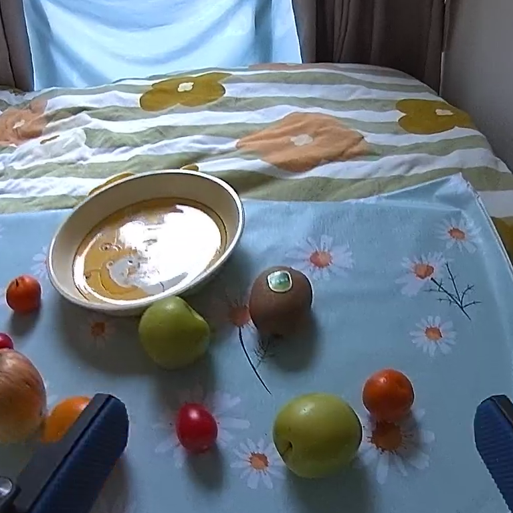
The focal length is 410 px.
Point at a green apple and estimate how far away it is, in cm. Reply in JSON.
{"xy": [318, 432], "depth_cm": 22.9}
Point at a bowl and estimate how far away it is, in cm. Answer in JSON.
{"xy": [154, 235], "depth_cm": 40.5}
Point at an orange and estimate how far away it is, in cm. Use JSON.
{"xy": [388, 395], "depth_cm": 26.5}
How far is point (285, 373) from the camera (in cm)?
30.9
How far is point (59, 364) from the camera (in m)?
0.307
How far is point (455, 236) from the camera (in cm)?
41.8
